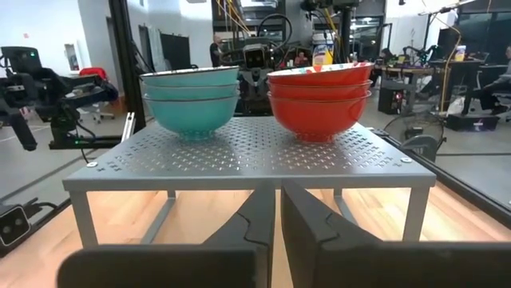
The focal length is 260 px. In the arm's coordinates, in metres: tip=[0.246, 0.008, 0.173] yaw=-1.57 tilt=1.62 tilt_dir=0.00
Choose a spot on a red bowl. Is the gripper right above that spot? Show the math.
Red bowl: at (316, 119)
Spot straight below the gripper: below the picture
Offset right in the picture ≈ 0.054 m
Offset up in the picture ≈ 0.159 m
Picture right, in the arm's axes = (cos(yaw), sin(yaw)) = (cos(-1.57), sin(-1.57)) = (0.001, -1.000)
Picture up, in the arm's axes = (-sin(yaw), cos(yaw)) = (1.000, 0.001)
Move = offset right · picture right + offset up · picture up = 0.054 · (0.001, -1.000) + 0.159 · (1.000, 0.001) = (0.159, -0.054) m
Target = tip + move = (0.246, 0.008) + (0.159, -0.054) = (0.405, -0.046) m
Distance to move = √(0.159² + (-0.054)²) = 0.168 m
Lined up (within 0.02 m)? 0.168 ≥ 0.02, so no
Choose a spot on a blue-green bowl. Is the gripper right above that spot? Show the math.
Blue-green bowl: at (192, 118)
Spot straight below the gripper: below the picture
Offset right in the picture ≈ -0.077 m
Offset up in the picture ≈ 0.184 m
Picture right, in the arm's axes = (cos(yaw), sin(yaw)) = (cos(-1.57), sin(-1.57)) = (0.001, -1.000)
Picture up, in the arm's axes = (-sin(yaw), cos(yaw)) = (1.000, 0.001)
Move = offset right · picture right + offset up · picture up = -0.077 · (0.001, -1.000) + 0.184 · (1.000, 0.001) = (0.184, 0.077) m
Target = tip + move = (0.246, 0.008) + (0.184, 0.077) = (0.430, 0.085) m
Distance to move = √(0.184² + 0.077²) = 0.199 m
Lined up (within 0.02 m)? 0.199 ≥ 0.02, so no
